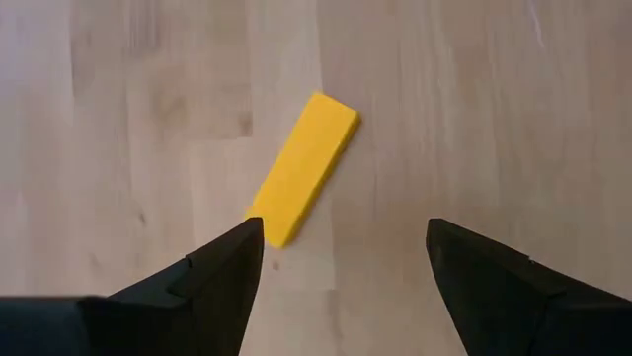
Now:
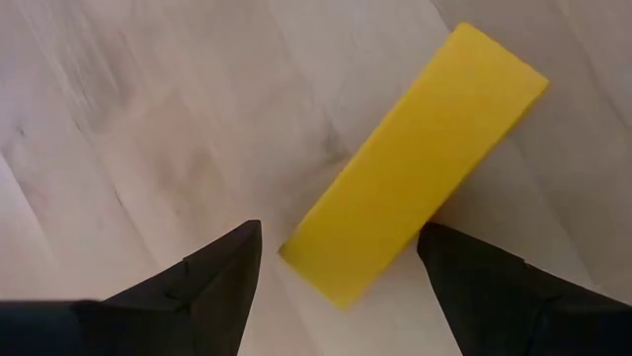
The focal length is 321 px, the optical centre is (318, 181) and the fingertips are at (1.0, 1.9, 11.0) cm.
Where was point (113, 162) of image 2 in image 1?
[132, 81]
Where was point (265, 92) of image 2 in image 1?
[227, 83]
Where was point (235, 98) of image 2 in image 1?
[211, 79]
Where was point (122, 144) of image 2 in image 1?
[142, 74]
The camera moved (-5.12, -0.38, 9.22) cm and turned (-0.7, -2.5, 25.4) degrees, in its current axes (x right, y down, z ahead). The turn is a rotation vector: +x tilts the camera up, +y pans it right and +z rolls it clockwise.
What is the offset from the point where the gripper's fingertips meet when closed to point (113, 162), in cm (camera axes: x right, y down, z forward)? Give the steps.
In image 1: (132, 81)
Lens distortion: small, but the point shifts too little to triangulate reliably
Depth ≈ 12.7 cm
Right of the camera = (x - centre x) · depth / focal length = (113 - 318) · 12.7 / 321 = -8.1 cm
Down from the camera = (y - centre y) · depth / focal length = (162 - 181) · 12.7 / 321 = -0.8 cm
From the fingertips = (right, down, depth) - fingertips = (-8.1, -0.8, 12.7) - (1.0, 1.9, 11.0) = (-9.1, -2.7, 1.7) cm
Is that point where the fingertips would close? no
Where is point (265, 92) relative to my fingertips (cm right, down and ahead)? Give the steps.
In image 1: (227, 83)
Lens distortion: small
Without the rotation = (227, 83) rotated by (0.7, 2.5, -25.4) degrees = (208, 125)
Shift in x = 208 - 265 = -57 px
Pixels from centre = 208 - 318 = -110 px
Depth = (focal length · move right - pixels from centre · move ahead) / shift = (321 · (-5.12) - (-110) · 9.22) / (-57) = (-1643.52 - (-1014.2)) / (-57) = -629.32 / (-57) = 11.0 cm
Right of the camera = (x - centre x) · depth / focal length = (265 - 318) · 11.0 / 321 = -1.8 cm
Down from the camera = (y - centre y) · depth / focal length = (92 - 181) · 11.0 / 321 = -3.0 cm
From the fingertips = (right, down, depth) - fingertips = (-1.8, -3.0, 11.0) - (1.0, 1.9, 11.0) = (-2.8, -4.9, 0.0) cm
Is that point where the fingertips would close? no
